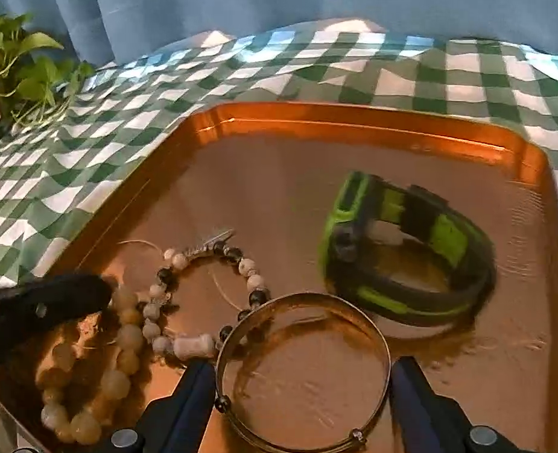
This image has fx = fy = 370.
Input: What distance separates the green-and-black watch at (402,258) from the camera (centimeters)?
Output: Estimated at 16 centimeters.
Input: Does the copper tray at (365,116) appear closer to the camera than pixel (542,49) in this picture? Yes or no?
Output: yes
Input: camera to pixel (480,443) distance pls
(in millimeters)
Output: Depth: 60 millimeters.
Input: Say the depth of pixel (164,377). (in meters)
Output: That's 0.14 meters.
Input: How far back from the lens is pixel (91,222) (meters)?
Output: Its depth is about 0.20 meters.
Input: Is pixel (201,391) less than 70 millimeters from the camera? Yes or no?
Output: no
